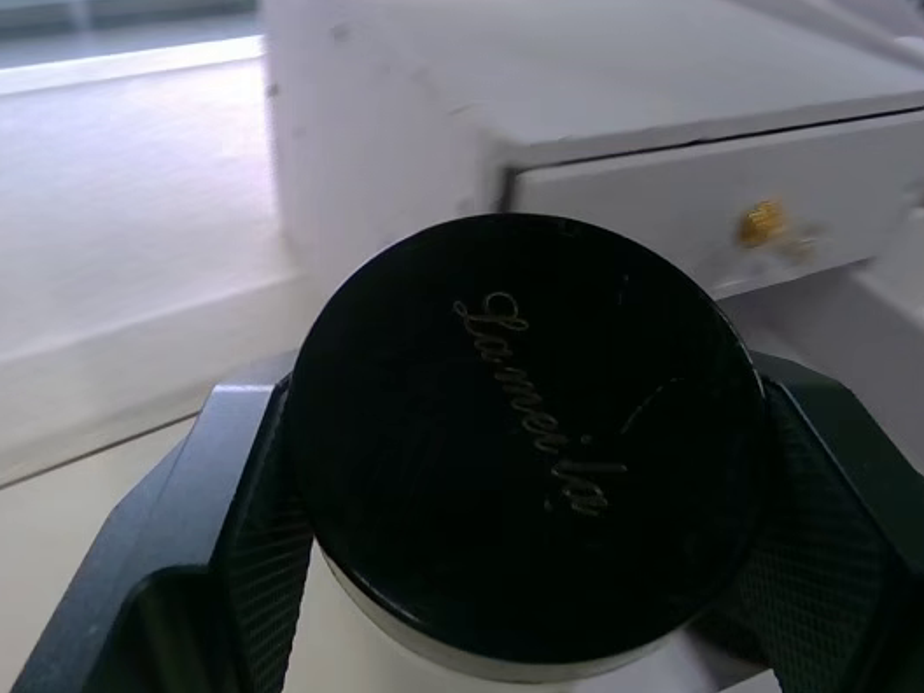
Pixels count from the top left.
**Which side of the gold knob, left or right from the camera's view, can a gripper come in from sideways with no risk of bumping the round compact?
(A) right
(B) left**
A

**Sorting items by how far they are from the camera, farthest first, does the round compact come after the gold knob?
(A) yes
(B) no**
A

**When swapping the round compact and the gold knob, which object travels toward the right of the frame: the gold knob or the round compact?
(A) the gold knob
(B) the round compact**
B

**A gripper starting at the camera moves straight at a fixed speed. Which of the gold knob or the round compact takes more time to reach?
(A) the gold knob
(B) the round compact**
A

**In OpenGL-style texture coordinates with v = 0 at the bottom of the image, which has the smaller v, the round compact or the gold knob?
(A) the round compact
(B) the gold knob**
A

